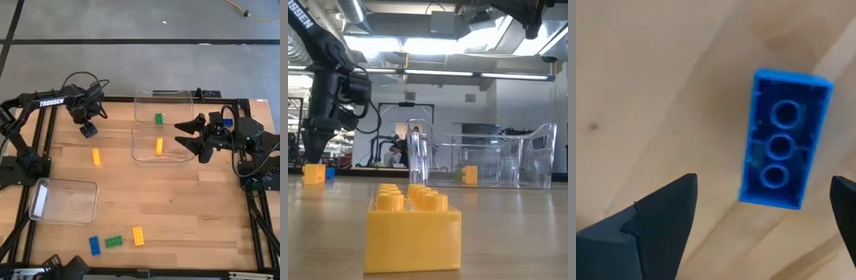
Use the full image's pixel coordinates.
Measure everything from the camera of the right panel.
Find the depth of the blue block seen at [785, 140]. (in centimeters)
The distance from the camera to the blue block seen at [785, 140] is 12.0 centimetres.
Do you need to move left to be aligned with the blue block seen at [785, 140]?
no
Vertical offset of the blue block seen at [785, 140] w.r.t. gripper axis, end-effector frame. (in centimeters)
The up/down offset of the blue block seen at [785, 140] from the tool axis, in the gripper frame, is 1.5 centimetres up.
